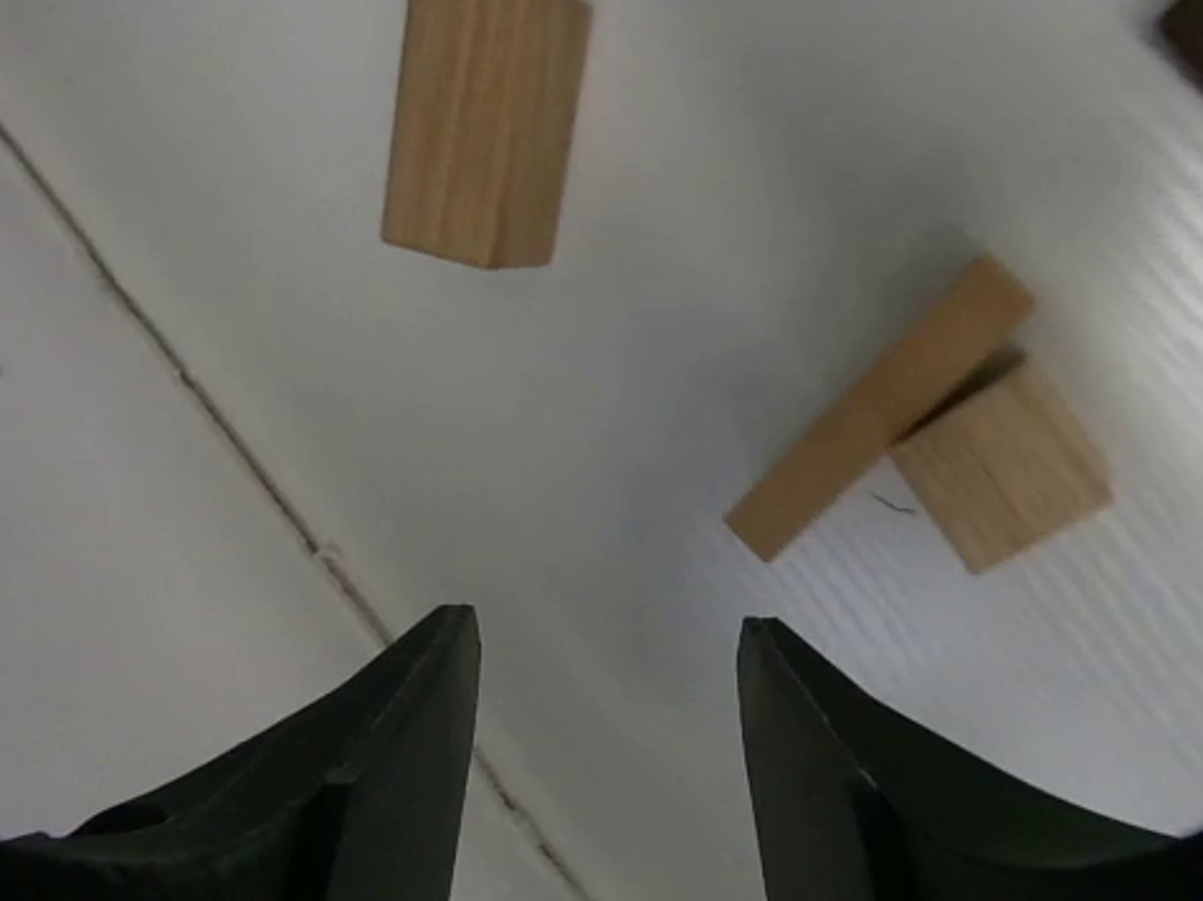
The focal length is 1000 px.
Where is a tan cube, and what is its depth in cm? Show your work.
Position in the image: (495, 44)
Edge pixels: (398, 106), (571, 131)
Size in pixels = sqrt((571 - 398)^2 + (131 - 106)^2) = 175 px
Actual size ≈ 3.8 cm
Distance from the camera = focal length * actual size / size in pixels = 1000 * 3.8 / 175 = 21.7 cm
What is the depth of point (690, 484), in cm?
24.0
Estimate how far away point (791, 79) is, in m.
0.208
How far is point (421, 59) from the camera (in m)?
0.209
